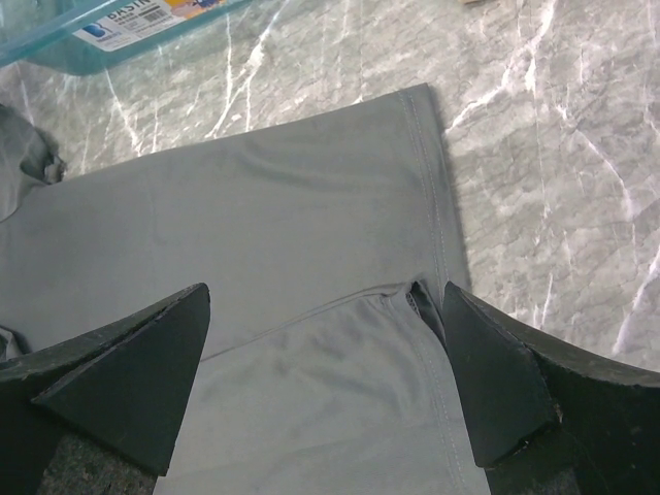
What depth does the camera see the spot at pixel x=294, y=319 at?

Around 0.311 meters

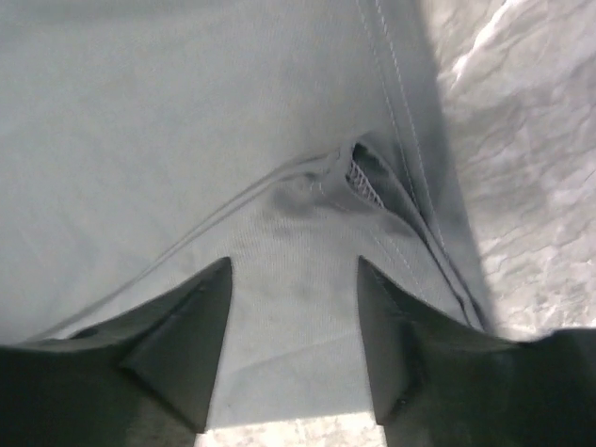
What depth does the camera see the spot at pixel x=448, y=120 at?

Around 0.146 meters

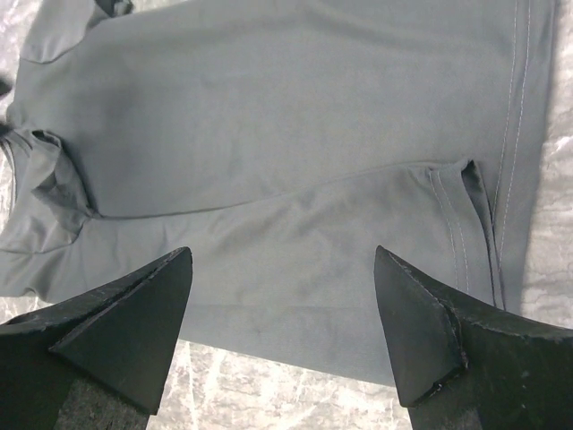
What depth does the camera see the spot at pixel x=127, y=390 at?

Around 0.093 meters

